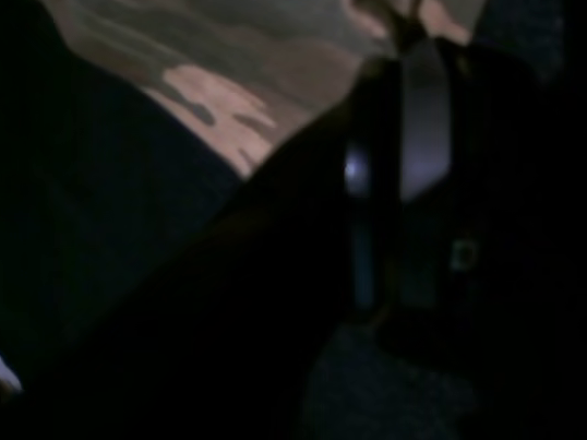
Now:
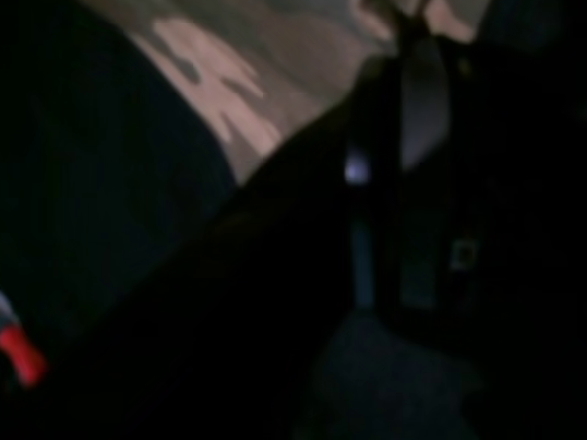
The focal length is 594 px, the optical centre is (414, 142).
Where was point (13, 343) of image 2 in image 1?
hidden
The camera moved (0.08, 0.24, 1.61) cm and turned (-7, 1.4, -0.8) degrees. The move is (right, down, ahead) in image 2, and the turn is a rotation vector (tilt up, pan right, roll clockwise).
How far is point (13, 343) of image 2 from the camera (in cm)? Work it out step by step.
Match in image 1: hidden, so can't triangulate
Depth ≈ 41.4 cm
